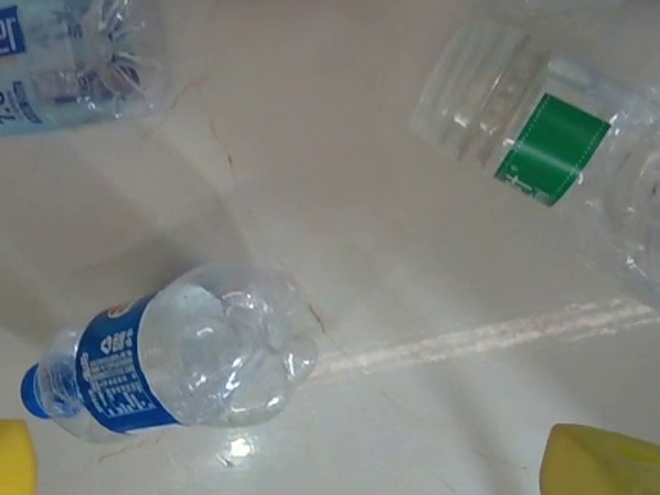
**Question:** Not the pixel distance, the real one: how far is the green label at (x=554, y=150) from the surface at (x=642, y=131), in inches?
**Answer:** Estimated: 0.8 in.

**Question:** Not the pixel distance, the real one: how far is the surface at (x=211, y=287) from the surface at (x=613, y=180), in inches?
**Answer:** Estimated: 5.5 in.

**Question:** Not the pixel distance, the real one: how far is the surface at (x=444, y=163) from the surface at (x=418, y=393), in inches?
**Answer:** Estimated: 3.8 in.

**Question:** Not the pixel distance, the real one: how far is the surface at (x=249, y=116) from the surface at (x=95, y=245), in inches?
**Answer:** Estimated: 4.2 in.

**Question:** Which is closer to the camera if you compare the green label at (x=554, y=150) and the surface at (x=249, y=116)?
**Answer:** The green label at (x=554, y=150) is closer to the camera.

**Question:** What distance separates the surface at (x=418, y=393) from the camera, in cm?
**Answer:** Around 25.2 cm.

